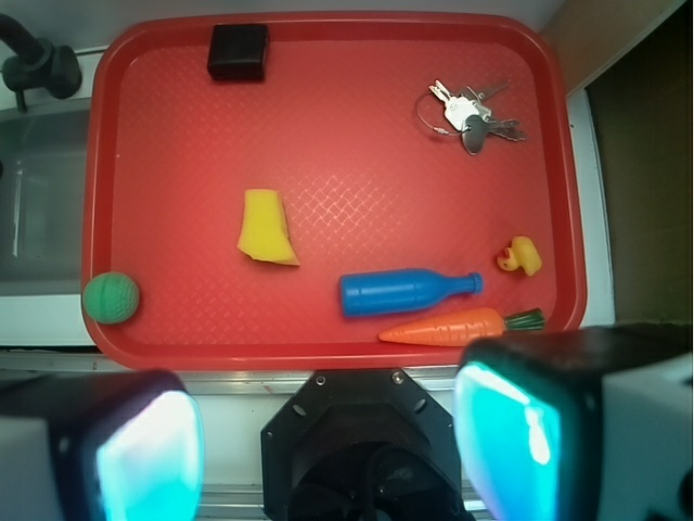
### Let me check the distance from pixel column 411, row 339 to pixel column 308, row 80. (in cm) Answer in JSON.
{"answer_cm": 22.8}

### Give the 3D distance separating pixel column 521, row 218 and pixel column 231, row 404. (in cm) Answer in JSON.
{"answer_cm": 27.7}

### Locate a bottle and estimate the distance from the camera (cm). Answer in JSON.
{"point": [401, 291], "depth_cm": 25.7}

